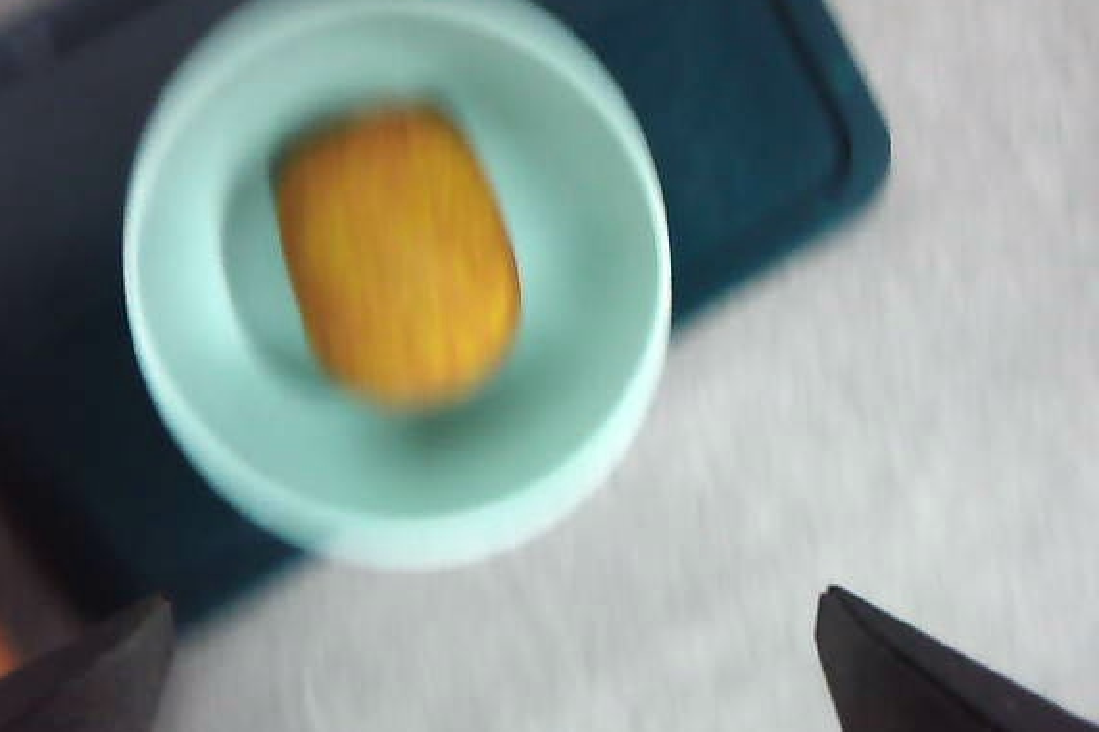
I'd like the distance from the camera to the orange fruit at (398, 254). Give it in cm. It's 20.7 centimeters away.
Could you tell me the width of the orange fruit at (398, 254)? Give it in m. roughly 0.055 meters
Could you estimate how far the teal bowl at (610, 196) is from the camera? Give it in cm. Depth: 21.7 centimeters.
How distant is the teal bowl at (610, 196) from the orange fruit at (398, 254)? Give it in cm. My estimate is 5.5 centimeters.
